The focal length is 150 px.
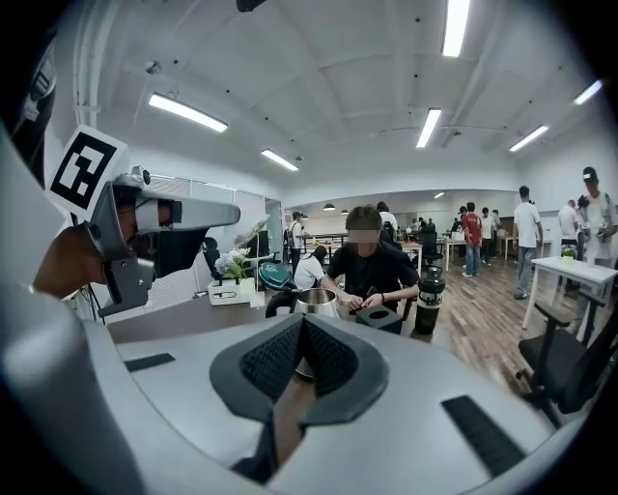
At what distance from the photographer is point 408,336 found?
14.32 inches

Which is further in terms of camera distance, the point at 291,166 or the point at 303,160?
the point at 303,160

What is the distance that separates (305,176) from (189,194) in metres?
3.457

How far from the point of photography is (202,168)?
8.456ft

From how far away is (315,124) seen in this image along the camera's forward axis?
9.473ft

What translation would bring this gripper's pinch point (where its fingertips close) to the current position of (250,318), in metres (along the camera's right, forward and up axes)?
(-0.236, 0.461, -0.264)

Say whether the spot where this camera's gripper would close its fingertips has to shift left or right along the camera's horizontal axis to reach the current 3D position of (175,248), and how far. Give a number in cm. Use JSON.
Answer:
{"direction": "left", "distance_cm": 14.0}

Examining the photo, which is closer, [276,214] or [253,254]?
[253,254]

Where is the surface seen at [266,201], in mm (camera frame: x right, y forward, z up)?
(-1326, 4518, 1387)

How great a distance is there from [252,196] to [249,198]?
0.413 ft

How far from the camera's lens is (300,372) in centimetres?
27.5

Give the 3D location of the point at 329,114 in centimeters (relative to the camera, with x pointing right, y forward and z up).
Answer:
(49.5, 257.2, 285.5)

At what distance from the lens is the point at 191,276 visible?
2390 mm

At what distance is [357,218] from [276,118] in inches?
132.65

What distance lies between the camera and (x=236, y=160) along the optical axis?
10.777ft

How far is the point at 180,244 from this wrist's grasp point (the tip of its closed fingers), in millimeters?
147

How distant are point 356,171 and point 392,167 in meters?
1.016

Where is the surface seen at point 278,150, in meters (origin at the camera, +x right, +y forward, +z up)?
(-0.817, 3.721, 2.691)

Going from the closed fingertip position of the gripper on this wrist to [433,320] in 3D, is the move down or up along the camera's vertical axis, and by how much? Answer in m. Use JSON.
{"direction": "down", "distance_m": 0.184}

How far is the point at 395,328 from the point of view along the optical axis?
37.2cm

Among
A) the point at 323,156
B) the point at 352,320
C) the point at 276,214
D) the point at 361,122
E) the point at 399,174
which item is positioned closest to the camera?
the point at 352,320

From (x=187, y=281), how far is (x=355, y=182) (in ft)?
15.736

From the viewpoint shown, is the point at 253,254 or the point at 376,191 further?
the point at 376,191

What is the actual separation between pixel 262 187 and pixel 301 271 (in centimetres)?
302.4

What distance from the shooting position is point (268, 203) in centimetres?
470.3

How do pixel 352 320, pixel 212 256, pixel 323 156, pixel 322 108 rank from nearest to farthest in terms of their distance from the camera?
pixel 352 320, pixel 212 256, pixel 322 108, pixel 323 156

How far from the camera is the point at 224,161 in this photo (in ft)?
9.936
